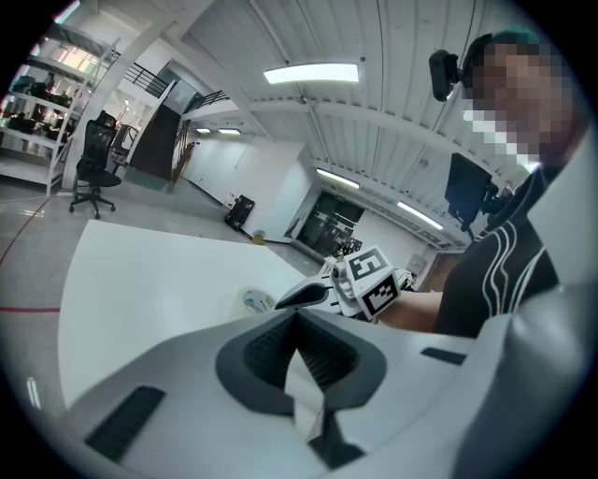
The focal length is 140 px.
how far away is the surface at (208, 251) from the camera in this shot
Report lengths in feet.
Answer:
about 1.5 ft
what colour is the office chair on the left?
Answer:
black
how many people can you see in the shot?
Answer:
There is one person in view.
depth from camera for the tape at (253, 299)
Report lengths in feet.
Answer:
about 1.0 ft
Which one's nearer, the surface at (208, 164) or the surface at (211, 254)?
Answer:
the surface at (211, 254)
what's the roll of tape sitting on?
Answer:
The roll of tape is on the white table.
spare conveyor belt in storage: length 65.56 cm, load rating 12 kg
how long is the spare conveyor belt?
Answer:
The spare conveyor belt is 65.56 cm long.
